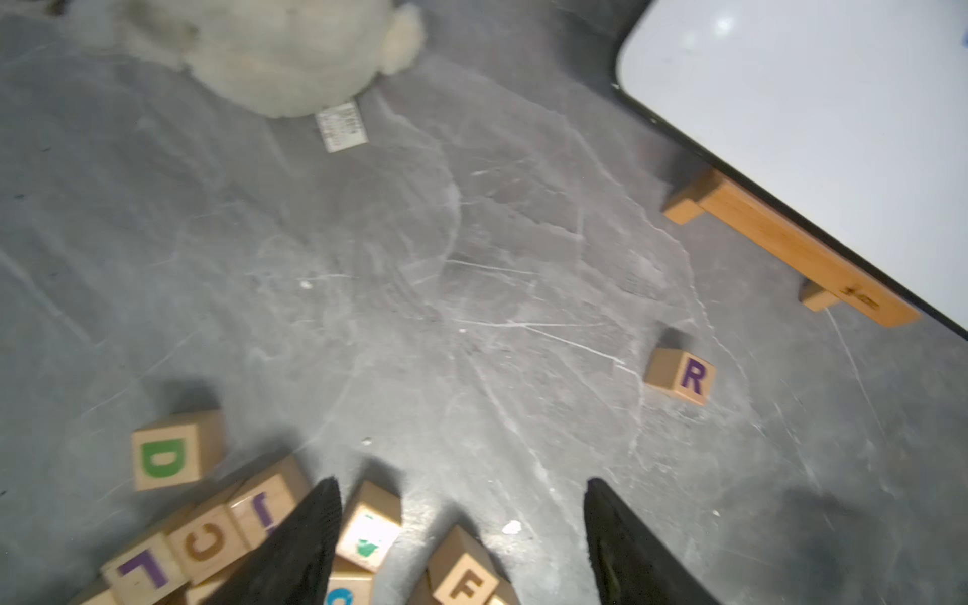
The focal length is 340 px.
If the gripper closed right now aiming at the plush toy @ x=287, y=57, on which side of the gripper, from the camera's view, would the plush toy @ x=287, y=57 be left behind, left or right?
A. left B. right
A
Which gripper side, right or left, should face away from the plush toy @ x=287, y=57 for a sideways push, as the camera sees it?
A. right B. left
A
